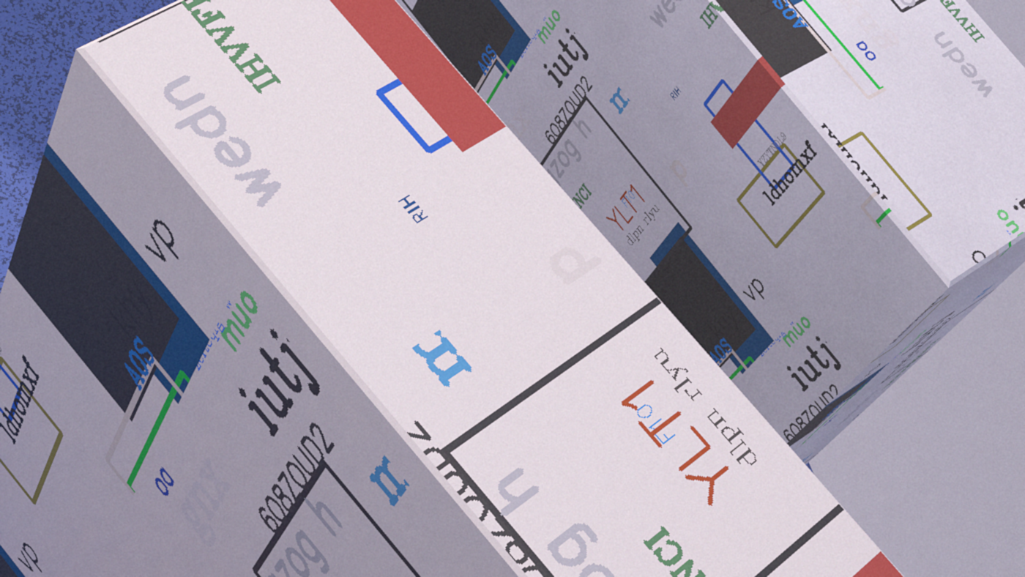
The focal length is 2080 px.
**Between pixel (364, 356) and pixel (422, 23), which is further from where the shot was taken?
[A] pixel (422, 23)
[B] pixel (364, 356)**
A

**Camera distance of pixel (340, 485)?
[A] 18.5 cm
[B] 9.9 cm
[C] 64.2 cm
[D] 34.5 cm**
D

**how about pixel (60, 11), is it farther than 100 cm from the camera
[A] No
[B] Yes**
A

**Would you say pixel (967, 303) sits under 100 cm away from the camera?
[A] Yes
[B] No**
A

